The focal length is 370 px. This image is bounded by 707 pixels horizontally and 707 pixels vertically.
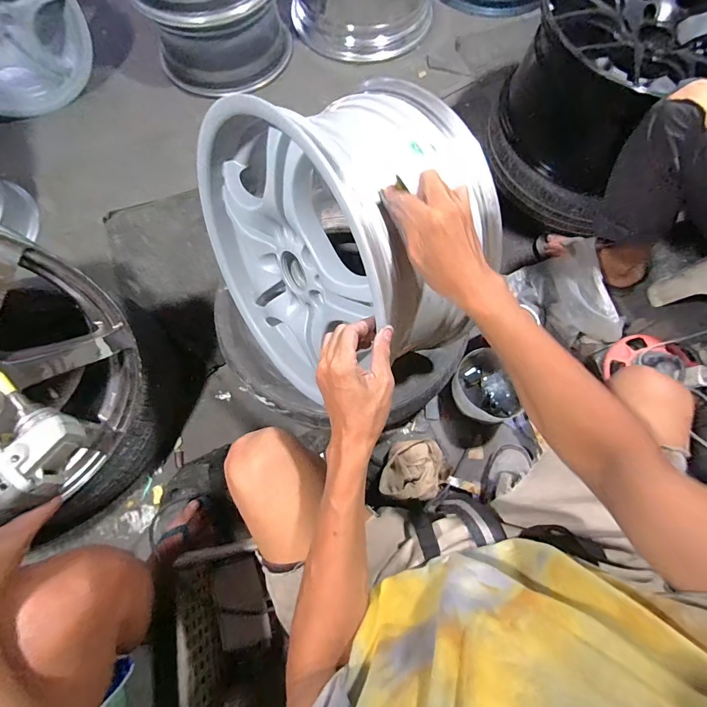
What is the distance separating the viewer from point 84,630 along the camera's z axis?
37.4cm

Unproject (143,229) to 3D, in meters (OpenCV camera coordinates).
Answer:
(-0.580, -0.342, 1.015)

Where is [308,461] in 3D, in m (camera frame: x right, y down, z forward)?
(-0.055, 0.131, 0.449)

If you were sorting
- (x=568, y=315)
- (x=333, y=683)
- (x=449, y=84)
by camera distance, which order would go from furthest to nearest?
(x=449, y=84), (x=568, y=315), (x=333, y=683)

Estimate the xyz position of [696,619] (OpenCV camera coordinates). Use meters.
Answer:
(0.190, 0.148, 0.204)

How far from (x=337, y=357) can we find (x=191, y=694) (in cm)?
67.3

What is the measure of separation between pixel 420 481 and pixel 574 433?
0.439m

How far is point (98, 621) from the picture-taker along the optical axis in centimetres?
39.0

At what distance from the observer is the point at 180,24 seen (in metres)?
1.037

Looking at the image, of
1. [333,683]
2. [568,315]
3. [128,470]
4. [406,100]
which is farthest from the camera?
[568,315]

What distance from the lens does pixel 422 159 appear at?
46.7 cm

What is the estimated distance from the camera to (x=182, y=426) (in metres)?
0.857

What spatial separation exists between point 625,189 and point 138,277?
1.117 m

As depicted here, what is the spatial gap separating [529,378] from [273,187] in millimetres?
390

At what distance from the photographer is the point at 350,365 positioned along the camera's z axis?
1.235ft

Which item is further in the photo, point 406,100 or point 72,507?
point 72,507

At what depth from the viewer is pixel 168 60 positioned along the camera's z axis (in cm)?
113.3

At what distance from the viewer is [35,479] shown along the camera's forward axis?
0.360 meters

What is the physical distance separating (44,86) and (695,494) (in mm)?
1702

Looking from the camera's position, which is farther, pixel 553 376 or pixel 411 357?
pixel 411 357

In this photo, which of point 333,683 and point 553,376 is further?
point 553,376

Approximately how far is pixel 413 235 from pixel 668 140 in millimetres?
501

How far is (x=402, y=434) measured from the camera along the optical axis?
84.9 centimetres
